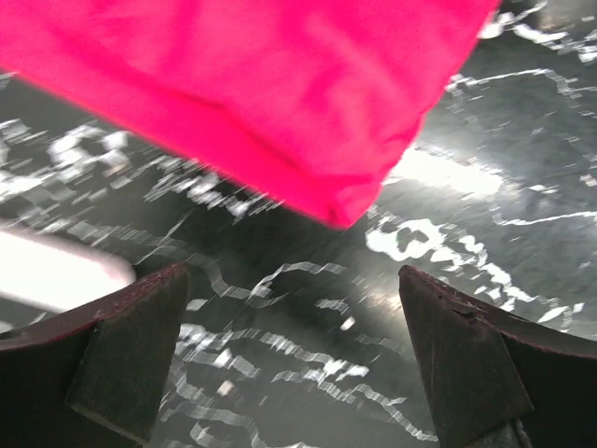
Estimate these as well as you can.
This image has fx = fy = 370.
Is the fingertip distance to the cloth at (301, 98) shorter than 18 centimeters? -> yes
